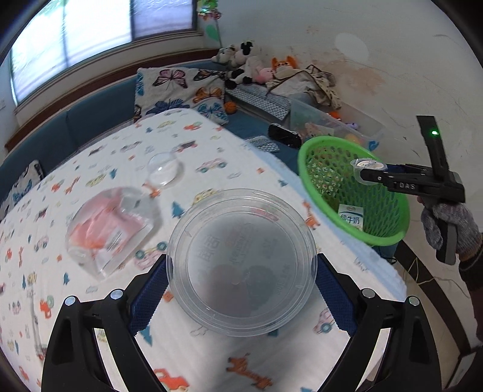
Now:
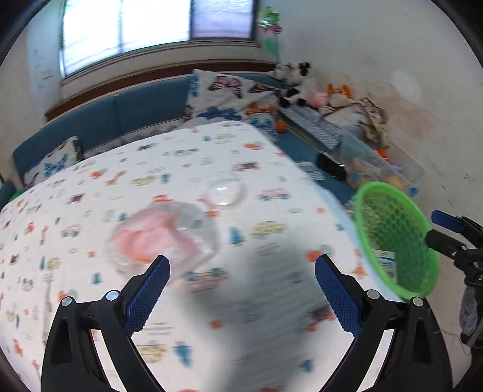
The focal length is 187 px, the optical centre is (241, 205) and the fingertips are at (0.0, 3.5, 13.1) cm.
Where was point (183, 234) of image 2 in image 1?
[127, 215]
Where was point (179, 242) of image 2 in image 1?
[124, 223]
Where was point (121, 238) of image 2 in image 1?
[76, 232]
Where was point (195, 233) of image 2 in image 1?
[135, 212]
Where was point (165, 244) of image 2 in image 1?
[111, 226]
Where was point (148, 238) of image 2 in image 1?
[95, 225]
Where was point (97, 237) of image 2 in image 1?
[61, 241]
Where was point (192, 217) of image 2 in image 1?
[133, 199]
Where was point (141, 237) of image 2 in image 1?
[90, 226]
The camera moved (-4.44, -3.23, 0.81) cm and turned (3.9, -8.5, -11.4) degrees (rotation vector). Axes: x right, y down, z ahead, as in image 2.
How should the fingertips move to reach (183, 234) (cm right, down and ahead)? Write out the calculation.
In image 1: (127, 215)
Lens distortion: too large to triangulate
Depth ≈ 19.8 cm
Right of the camera ≈ -6.3 cm
Down from the camera ≈ 3.3 cm
From the fingertips = (right, down, depth) - fingertips = (-6.3, 3.3, 19.8) - (0.0, 3.5, 13.1) = (-6.3, -0.2, 6.7) cm
Would closing now pinch that exact spot? no
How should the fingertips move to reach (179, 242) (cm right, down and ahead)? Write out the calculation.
In image 1: (124, 223)
Lens distortion: too large to triangulate
Depth ≈ 18.9 cm
Right of the camera ≈ -6.6 cm
Down from the camera ≈ 4.0 cm
From the fingertips = (right, down, depth) - fingertips = (-6.6, 4.0, 18.9) - (0.0, 3.5, 13.1) = (-6.6, 0.5, 5.8) cm
Would closing now pinch that exact spot? no
